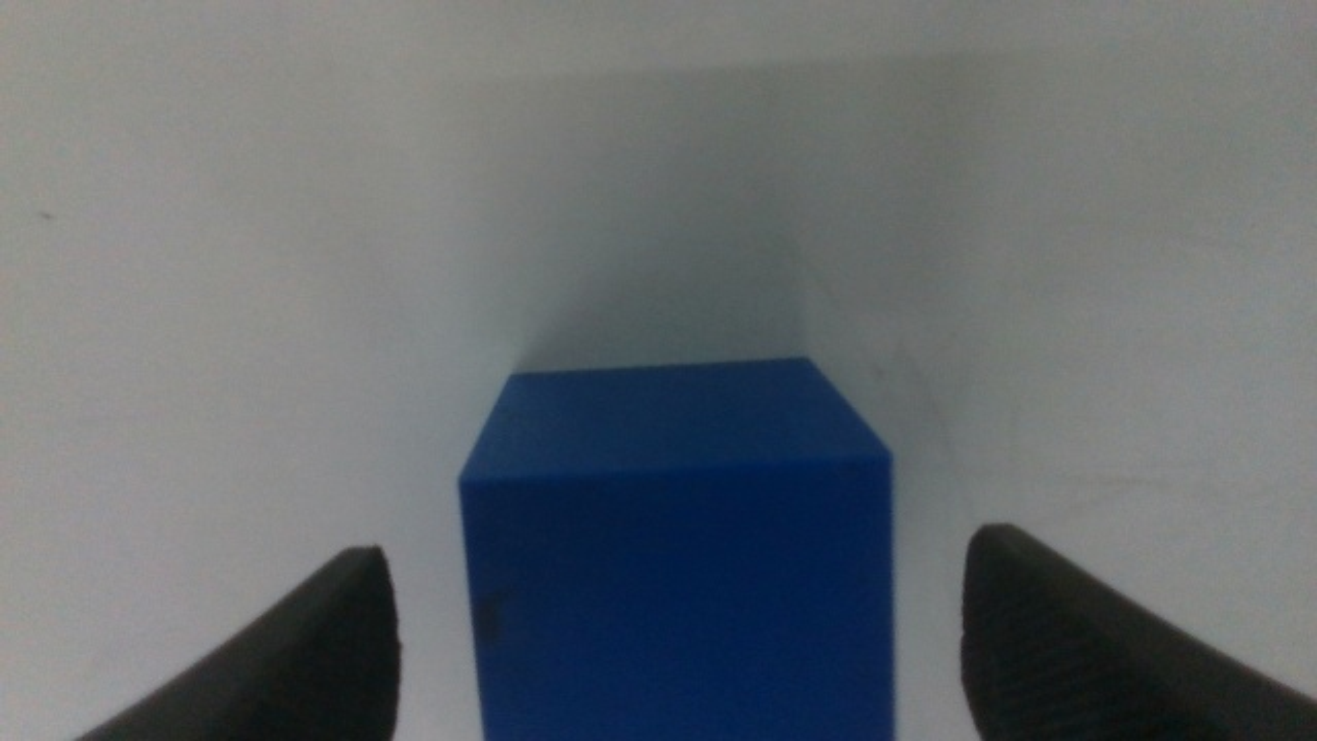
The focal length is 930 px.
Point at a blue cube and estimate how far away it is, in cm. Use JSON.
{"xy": [680, 474], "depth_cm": 10.5}
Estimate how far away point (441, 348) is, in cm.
15.0
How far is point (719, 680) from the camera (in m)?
0.109
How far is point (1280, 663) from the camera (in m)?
0.171
